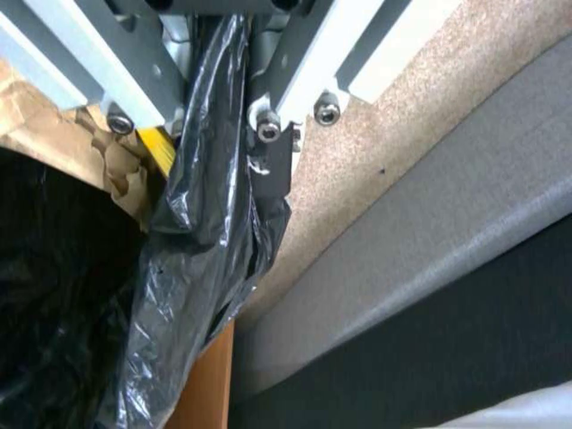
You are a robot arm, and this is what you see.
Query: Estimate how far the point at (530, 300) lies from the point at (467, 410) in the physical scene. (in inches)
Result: 4.6 in
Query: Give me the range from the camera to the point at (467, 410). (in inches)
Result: 12.5 in
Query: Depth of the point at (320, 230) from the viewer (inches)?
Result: 23.4 in
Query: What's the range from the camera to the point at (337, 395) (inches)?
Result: 17.6 in
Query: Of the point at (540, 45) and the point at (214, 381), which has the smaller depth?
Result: the point at (540, 45)
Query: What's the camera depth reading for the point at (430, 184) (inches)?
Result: 18.5 in
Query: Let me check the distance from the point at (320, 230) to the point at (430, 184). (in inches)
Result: 8.5 in
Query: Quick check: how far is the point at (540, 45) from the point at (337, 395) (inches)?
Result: 19.5 in
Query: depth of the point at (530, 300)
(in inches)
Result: 12.7 in
